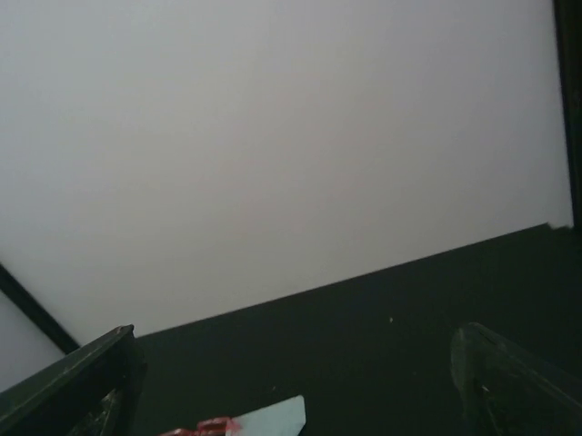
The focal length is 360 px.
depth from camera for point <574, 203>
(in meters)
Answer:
Point <574, 203> sits about 0.585 meters away.
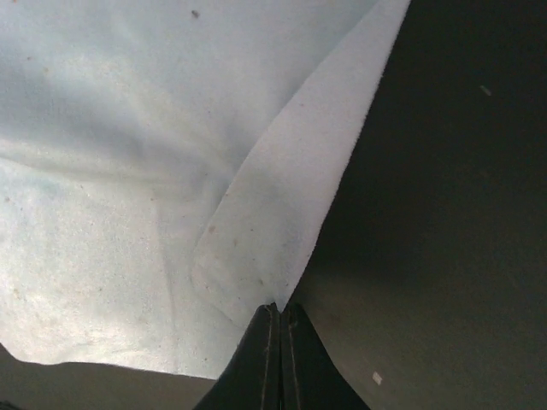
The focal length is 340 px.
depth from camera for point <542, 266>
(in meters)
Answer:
Point <542, 266> sits about 0.104 meters away.
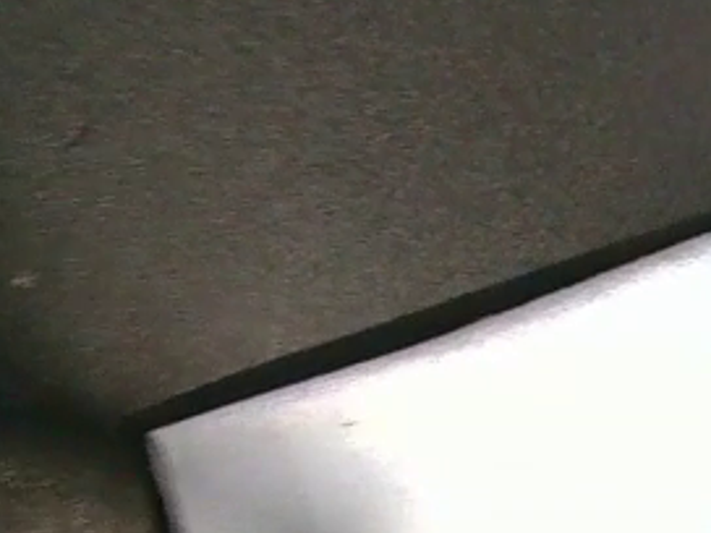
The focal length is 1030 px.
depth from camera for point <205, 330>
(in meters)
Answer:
Point <205, 330> sits about 0.089 meters away.
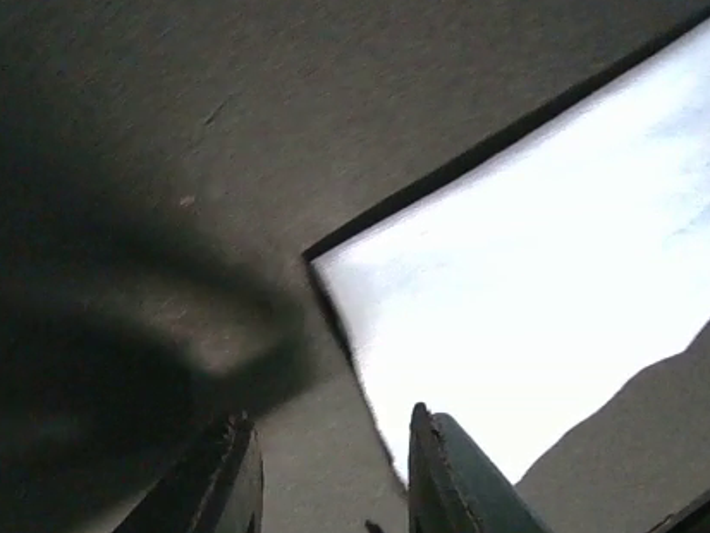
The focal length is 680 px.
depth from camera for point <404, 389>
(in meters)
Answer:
Point <404, 389> sits about 0.121 meters away.
